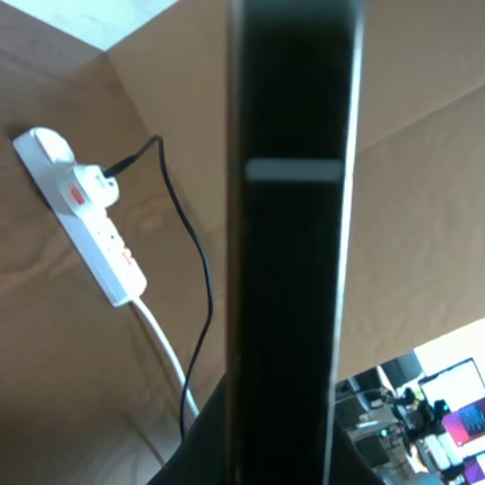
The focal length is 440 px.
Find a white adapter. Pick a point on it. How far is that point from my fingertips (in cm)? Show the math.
Where the fingertips would meet: pixel (265, 397), depth ≈ 9.5 cm
White adapter: pixel (80, 193), depth ≈ 43.9 cm
Ahead = object depth − fingertip depth = 43.9 − 9.5 = 34.4 cm
Right of the fingertips ≈ -19.1 cm
Down from the fingertips ≈ -8.3 cm
Distance = √(ahead² + right² + down²) = √(34.4² + (-19.1)² + (-8.3)²) = 40.2 cm
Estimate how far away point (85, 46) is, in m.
0.768
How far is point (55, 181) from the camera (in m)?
0.442
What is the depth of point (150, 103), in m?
0.857
